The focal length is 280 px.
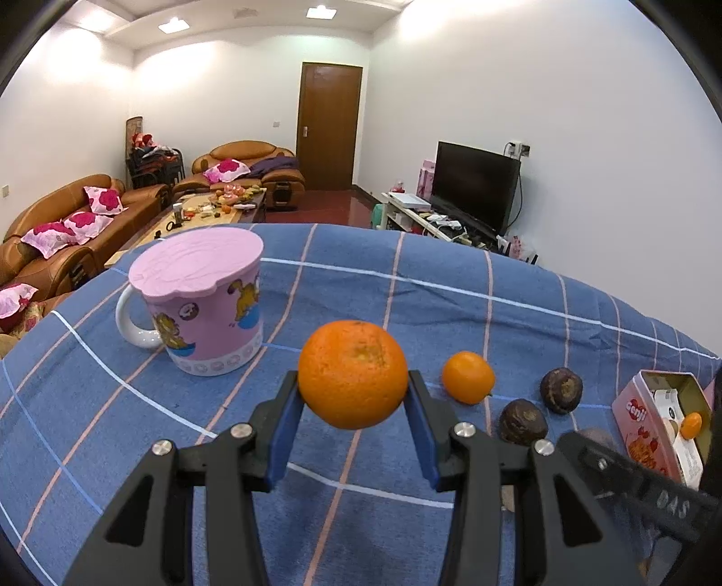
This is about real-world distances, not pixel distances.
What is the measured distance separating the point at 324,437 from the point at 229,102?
4290 millimetres

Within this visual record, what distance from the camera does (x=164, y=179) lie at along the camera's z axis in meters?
2.625

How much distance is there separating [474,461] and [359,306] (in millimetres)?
189

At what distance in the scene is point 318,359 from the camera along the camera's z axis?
0.101 meters

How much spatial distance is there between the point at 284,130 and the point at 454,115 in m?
2.603

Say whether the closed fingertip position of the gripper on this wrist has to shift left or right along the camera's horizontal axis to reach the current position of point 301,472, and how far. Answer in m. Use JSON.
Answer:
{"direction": "left", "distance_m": 0.028}

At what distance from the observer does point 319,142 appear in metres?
3.530

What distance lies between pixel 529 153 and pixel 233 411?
1709 mm

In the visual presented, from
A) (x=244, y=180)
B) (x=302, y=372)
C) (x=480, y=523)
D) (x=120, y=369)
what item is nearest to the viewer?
(x=480, y=523)

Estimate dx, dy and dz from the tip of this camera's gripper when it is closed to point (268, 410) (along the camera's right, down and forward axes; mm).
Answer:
(-29, 1, -41)

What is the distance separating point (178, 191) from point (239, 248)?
10.398 ft

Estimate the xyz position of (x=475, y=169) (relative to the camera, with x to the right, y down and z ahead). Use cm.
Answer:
(73.9, -83.6, 139.7)

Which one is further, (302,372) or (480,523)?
(302,372)

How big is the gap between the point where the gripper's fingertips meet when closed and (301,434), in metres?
0.056

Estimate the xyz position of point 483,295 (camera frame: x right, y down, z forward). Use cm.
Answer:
(11.7, -1.2, 23.0)

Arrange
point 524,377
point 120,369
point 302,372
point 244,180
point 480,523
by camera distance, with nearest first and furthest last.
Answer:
point 480,523, point 302,372, point 120,369, point 524,377, point 244,180

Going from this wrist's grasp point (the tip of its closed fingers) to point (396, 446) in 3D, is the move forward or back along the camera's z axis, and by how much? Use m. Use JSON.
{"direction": "forward", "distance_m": 0.021}

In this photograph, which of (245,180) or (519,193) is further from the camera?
(245,180)

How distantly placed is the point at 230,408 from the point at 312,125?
4.214m

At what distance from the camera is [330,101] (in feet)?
10.441

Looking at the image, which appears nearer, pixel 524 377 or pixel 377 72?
pixel 524 377

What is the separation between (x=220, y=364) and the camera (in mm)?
179

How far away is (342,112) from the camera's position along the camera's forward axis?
3.343 metres

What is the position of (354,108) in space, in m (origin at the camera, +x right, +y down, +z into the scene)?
(0.022, -2.971, 3.338)

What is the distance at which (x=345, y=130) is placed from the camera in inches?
138.24

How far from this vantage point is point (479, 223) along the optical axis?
145.7 centimetres

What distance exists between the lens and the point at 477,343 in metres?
0.219
